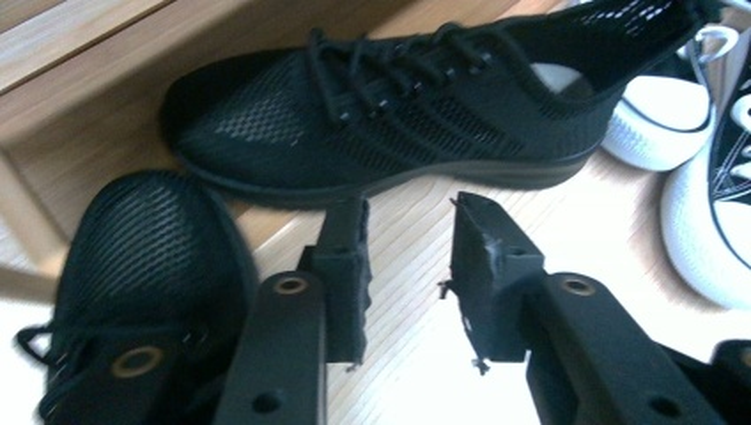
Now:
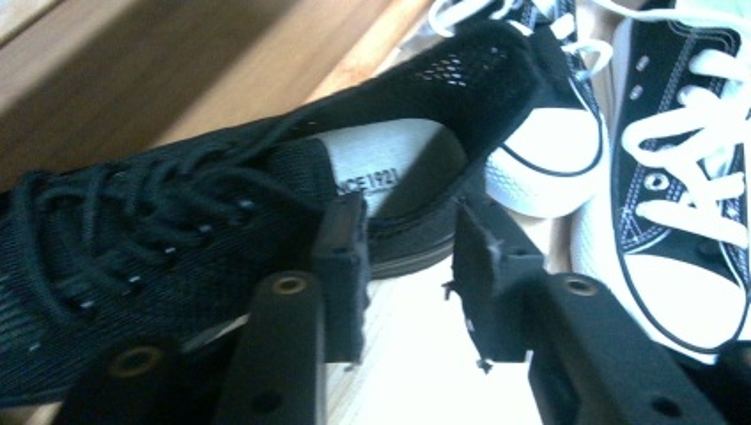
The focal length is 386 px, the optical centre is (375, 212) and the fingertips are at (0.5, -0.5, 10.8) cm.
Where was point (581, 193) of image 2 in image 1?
[685, 153]
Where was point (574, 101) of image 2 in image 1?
[691, 76]
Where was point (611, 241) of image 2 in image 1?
[705, 191]
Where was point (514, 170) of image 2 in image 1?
[632, 121]
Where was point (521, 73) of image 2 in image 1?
[680, 16]
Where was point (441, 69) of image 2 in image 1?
[618, 9]
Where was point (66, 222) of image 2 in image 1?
[330, 65]
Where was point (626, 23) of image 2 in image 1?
[748, 30]
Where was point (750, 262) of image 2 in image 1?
out of view
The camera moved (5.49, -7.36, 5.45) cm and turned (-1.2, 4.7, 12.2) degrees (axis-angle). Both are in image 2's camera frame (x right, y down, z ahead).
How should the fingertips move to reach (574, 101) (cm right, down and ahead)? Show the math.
In image 1: (691, 76)
Lens distortion: small
Without the rotation = (691, 76) rotated by (1.2, -4.7, -12.2) degrees = (610, 17)
Parallax in y = 17 − 101 = -84 px
Pixels from centre = 17 − 212 = -195 px
Depth = (focal length × move down − pixels from centre × move ahead) / parallax = (386 × (-7.36) − (-195) × 5.45) / (-84) = (-2840.96 − (-1062.75)) / (-84) = -1778.21 / (-84) = 21.2 cm
Right of the camera = (x − centre x) × depth / focal length = (574 − 375) × 21.2 / 386 = 10.9 cm
Down from the camera = (y − centre y) × depth / focal length = (101 − 212) × 21.2 / 386 = -6.1 cm
From the fingertips = (right, down, depth) − fingertips = (10.9, -6.1, 21.2) − (0.5, -0.5, 10.8) = (10.4, -5.6, 10.4) cm
Would closing now pinch that exact spot? no
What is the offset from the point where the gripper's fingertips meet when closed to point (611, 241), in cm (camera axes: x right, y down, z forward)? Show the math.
In image 1: (705, 191)
Lens distortion: small
Without the rotation = (705, 191) rotated by (1.2, -4.7, -12.2) degrees = (643, 122)
Parallax in y = 122 − 241 = -119 px
Pixels from centre = 122 − 212 = -90 px
Depth = (focal length × move down − pixels from centre × move ahead) / parallax = (386 × (-7.36) − (-90) × 5.45) / (-119) = (-2840.96 − (-490.5)) / (-119) = -2350.46 / (-119) = 19.8 cm
Right of the camera ≈ 12.3 cm
Down from the camera ≈ 1.5 cm
From the fingertips = (right, down, depth) − fingertips = (12.3, 1.5, 19.8) − (0.5, -0.5, 10.8) = (11.8, 2.0, 9.0) cm
Would closing now pinch that exact spot? no
